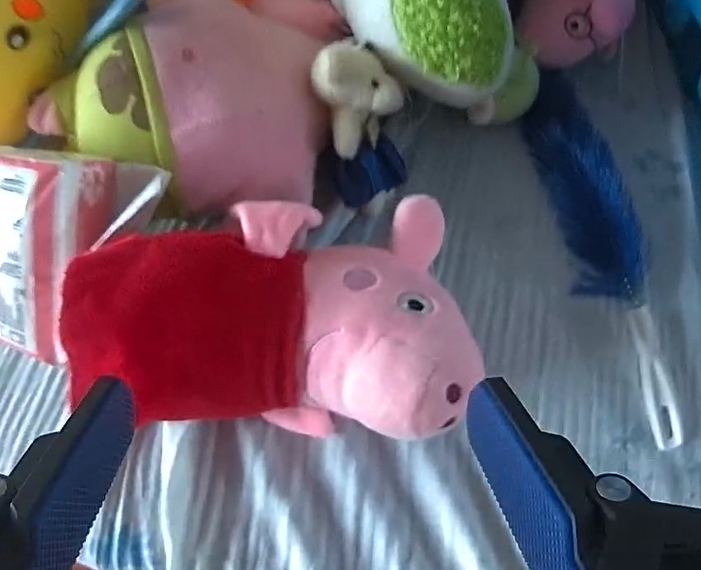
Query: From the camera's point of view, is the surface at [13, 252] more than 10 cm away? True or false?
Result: true
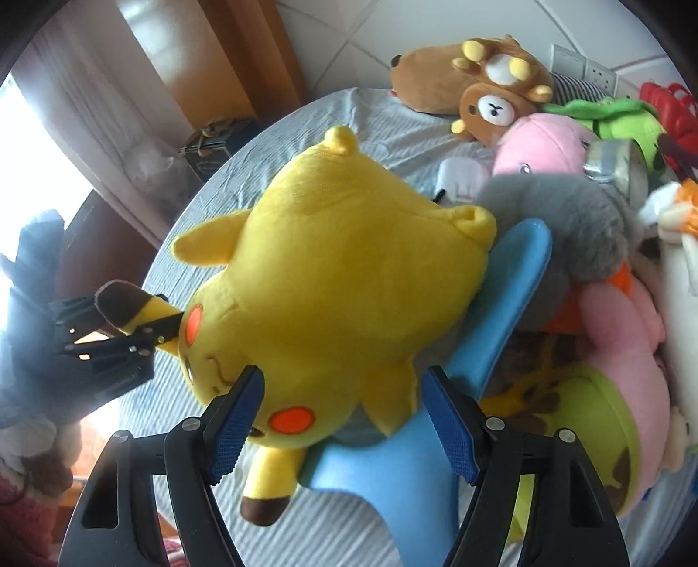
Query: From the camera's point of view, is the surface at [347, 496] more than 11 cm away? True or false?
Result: true
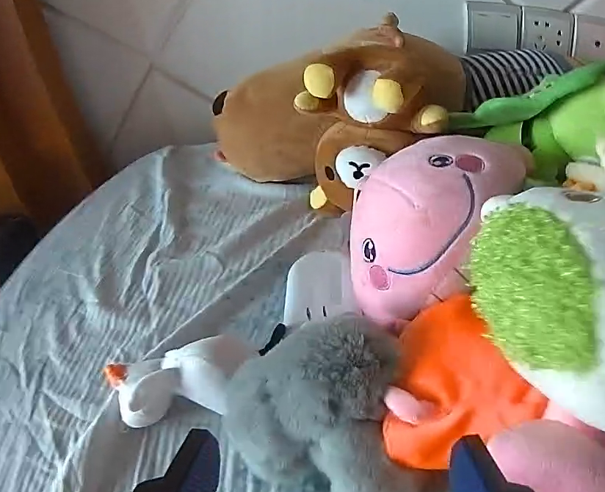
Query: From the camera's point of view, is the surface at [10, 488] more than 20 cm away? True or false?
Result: true
